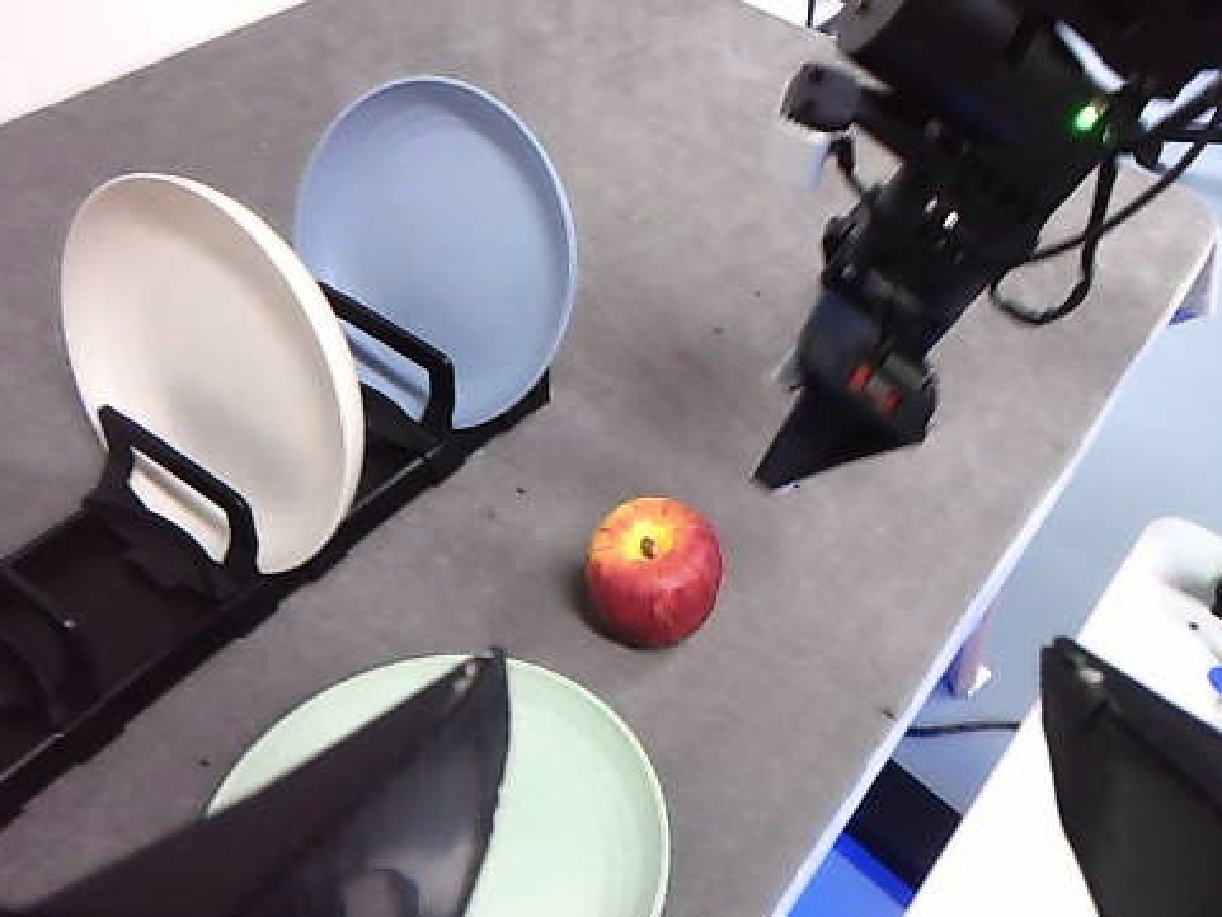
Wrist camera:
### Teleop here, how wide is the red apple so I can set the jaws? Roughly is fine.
7 centimetres

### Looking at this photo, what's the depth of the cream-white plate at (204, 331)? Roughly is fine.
58 centimetres

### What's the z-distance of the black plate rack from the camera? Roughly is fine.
53 centimetres

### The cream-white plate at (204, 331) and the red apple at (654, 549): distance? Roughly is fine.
25 centimetres

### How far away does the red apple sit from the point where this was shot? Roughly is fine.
58 centimetres

